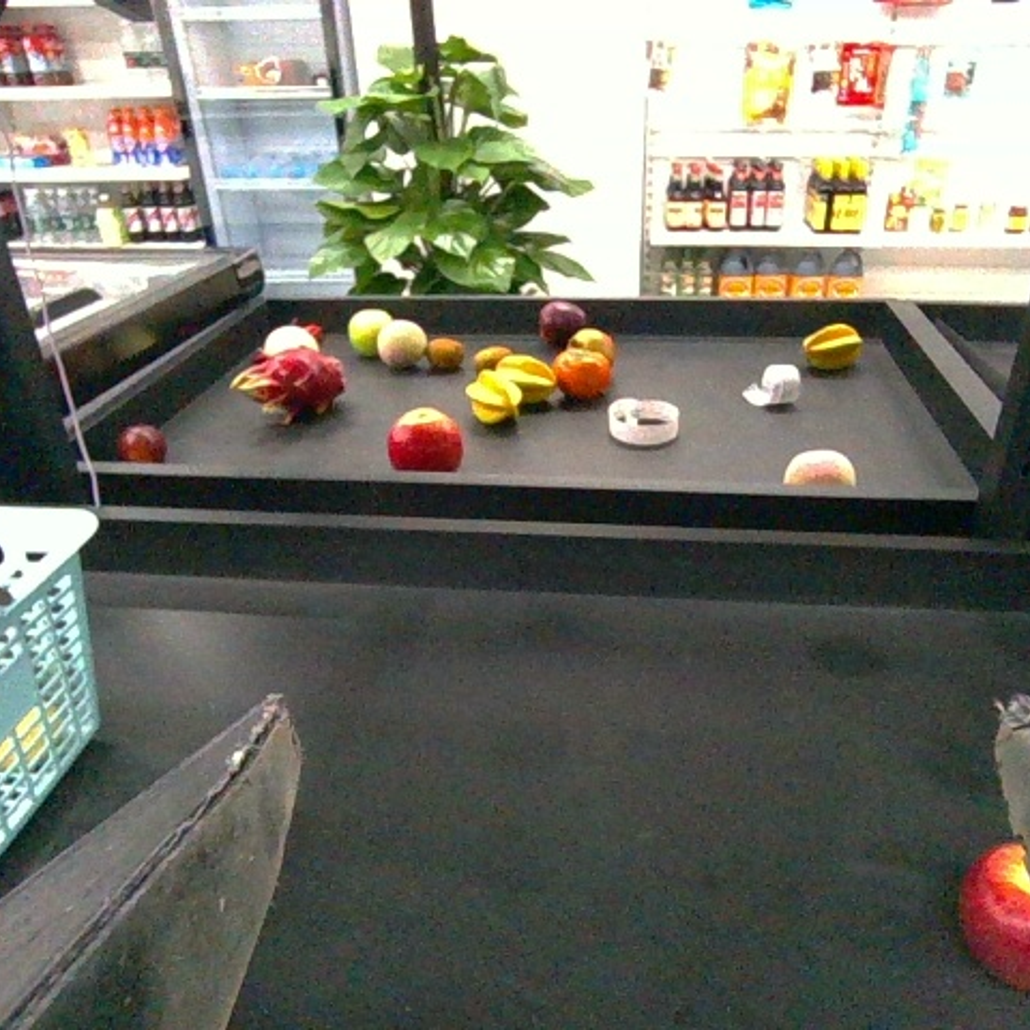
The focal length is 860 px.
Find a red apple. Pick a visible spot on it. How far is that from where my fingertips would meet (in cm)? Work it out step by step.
Where the fingertips would meet: at (625, 717), depth ≈ 10.0 cm
Red apple: at (425, 438), depth ≈ 106.1 cm
Forward = object depth − fingertip depth = 106.1 − 10.0 = 96.1 cm
Right of the fingertips ≈ -17.2 cm
Down from the fingertips ≈ -13.0 cm
Straight-line distance = √(forward² + right² + down²) = √(96.1² + (-17.2)² + (-13.0)²) = 98.5 cm
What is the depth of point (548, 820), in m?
0.622
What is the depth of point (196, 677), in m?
0.763
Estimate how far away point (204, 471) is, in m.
0.970
